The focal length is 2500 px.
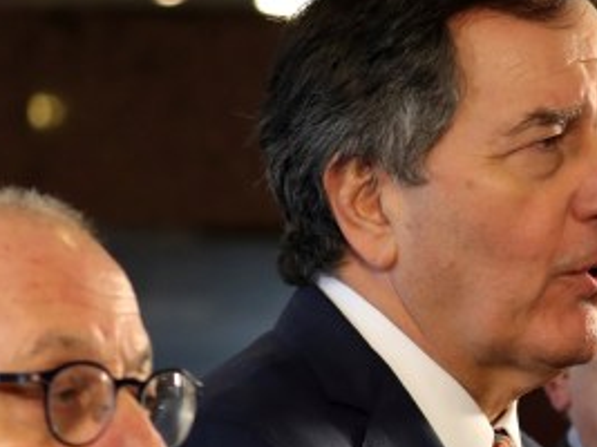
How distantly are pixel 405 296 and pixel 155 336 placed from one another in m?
3.15

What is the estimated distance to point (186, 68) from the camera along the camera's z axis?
5842mm

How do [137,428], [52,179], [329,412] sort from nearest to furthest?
[137,428]
[329,412]
[52,179]

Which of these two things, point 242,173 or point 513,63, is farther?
point 242,173

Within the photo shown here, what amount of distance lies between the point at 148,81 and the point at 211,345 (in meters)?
0.64

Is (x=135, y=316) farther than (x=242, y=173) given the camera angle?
No

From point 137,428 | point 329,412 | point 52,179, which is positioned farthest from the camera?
point 52,179

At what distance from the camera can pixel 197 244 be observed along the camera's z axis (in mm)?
5827

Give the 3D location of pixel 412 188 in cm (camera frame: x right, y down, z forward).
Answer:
(11, -3, 251)

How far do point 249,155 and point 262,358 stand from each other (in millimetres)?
3339

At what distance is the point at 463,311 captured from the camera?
2478mm

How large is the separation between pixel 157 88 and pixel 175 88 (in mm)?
44

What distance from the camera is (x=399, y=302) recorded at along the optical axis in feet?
8.30

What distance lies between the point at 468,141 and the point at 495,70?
0.08 m

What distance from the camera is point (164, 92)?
5.81 m

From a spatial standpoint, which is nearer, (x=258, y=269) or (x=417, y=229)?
(x=417, y=229)

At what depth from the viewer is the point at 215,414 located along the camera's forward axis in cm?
237

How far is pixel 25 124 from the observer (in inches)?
224

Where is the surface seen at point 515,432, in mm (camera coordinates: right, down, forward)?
(226, 218, 2595)

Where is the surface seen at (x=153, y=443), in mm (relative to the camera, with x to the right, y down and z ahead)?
(-110, 167, 1897)

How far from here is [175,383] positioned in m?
1.95

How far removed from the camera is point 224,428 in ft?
7.72

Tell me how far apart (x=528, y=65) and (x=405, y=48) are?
13cm
